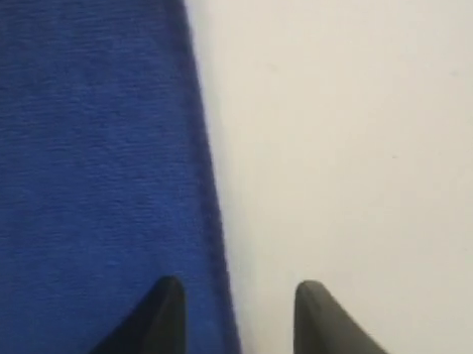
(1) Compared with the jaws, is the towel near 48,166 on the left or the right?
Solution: left
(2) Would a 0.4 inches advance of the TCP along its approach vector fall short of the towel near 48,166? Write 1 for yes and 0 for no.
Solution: 1
